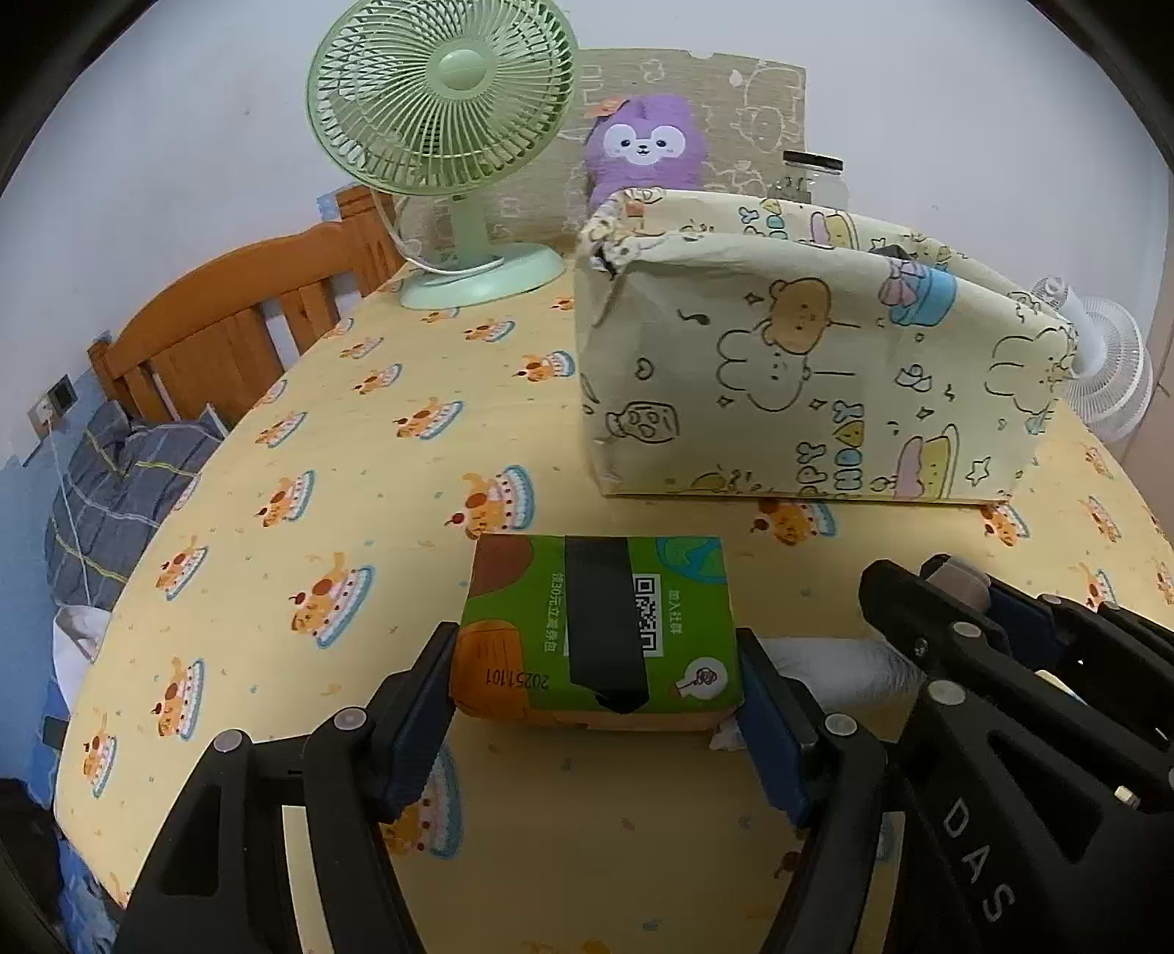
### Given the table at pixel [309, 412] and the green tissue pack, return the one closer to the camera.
green tissue pack

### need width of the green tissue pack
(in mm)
67

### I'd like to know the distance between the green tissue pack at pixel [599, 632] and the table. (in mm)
258

